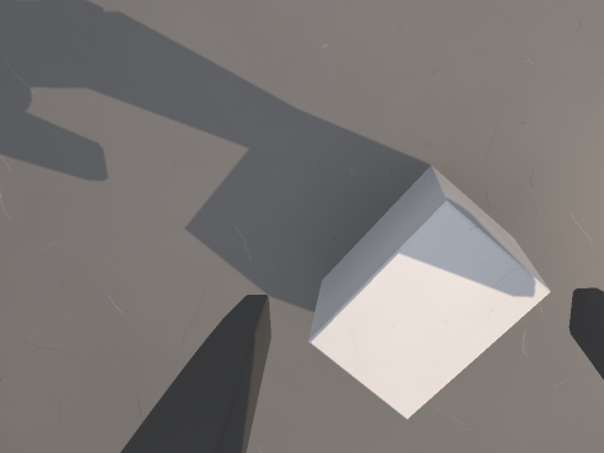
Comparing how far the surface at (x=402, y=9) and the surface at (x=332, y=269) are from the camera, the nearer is the surface at (x=402, y=9).
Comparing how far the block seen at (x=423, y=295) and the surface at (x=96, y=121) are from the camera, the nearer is the block seen at (x=423, y=295).
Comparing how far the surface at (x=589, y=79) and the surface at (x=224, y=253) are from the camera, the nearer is the surface at (x=589, y=79).
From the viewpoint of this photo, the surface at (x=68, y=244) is 0.218 m away.
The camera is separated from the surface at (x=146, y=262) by 0.216 m.
